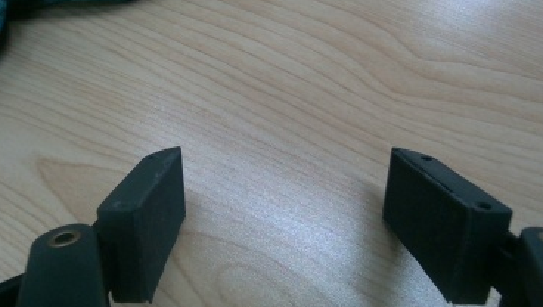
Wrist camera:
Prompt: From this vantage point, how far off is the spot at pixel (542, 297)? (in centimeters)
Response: 5 centimeters

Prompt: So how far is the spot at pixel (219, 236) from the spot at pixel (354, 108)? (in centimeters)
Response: 7 centimeters

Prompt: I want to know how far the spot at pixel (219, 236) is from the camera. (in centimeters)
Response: 10 centimeters

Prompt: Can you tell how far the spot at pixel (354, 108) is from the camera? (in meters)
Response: 0.13 meters

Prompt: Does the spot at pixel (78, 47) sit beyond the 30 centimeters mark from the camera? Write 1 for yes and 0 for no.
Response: 0

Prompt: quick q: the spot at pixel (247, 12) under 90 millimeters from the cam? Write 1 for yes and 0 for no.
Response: 0

